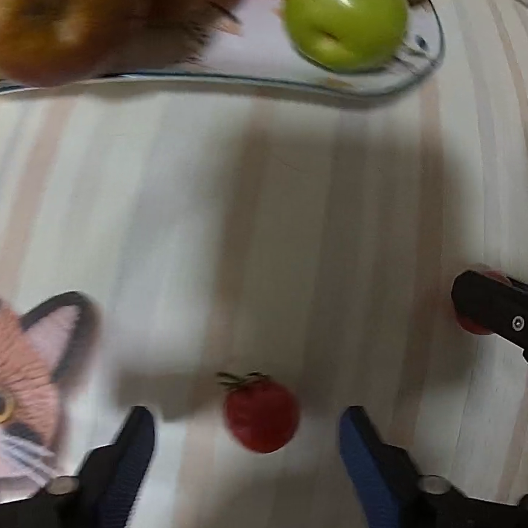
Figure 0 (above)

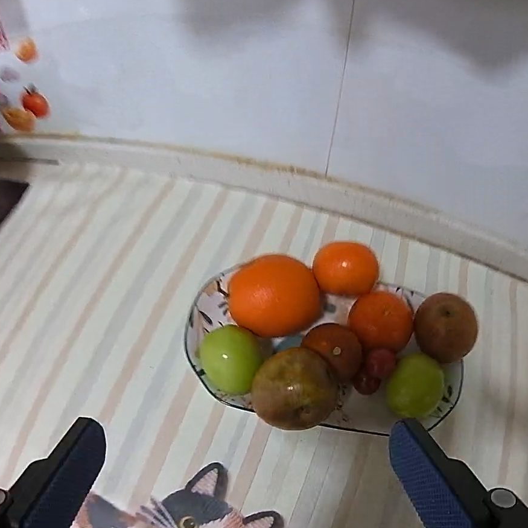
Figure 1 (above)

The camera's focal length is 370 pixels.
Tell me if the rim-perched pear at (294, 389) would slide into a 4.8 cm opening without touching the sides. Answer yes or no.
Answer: no
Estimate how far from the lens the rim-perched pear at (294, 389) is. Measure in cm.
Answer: 26.2 cm from the camera.
